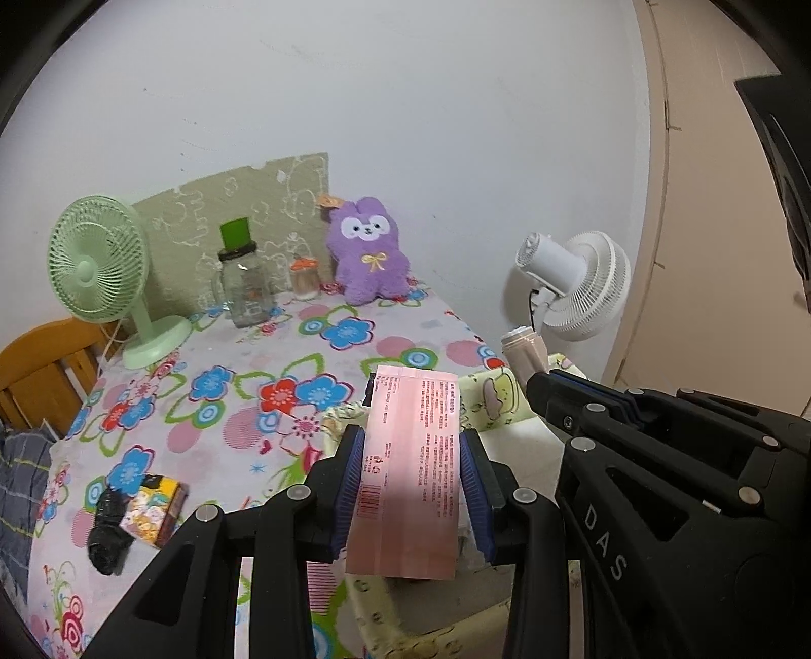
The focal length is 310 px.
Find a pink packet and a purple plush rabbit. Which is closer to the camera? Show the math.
Pink packet: at (404, 529), depth ≈ 9.7 cm
Purple plush rabbit: at (364, 246), depth ≈ 52.8 cm
Comparison: 9.7 < 52.8
Closer to the camera: pink packet
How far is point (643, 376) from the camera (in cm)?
96.4
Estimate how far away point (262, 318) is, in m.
0.51
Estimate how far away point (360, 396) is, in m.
0.35
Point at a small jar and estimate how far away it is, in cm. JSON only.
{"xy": [305, 280], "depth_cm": 55.9}
